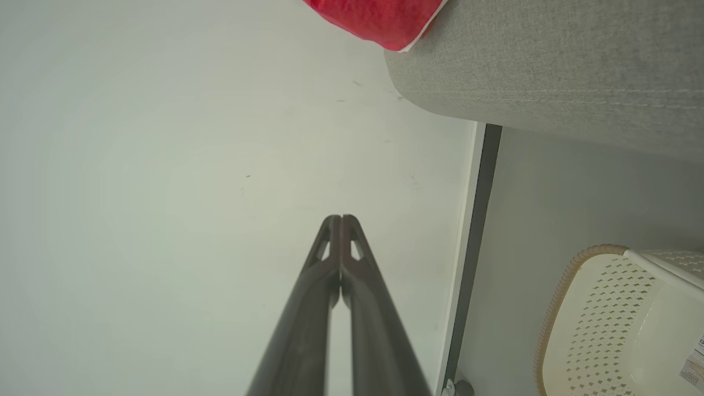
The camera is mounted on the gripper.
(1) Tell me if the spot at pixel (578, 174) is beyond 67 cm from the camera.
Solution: no
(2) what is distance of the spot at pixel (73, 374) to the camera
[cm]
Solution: 76.6 cm
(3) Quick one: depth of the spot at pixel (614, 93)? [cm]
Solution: 13.4 cm
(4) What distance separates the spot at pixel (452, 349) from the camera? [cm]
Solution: 90.1 cm
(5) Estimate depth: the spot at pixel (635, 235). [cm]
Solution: 40.0 cm
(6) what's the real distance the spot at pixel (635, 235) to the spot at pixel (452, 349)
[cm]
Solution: 68.0 cm
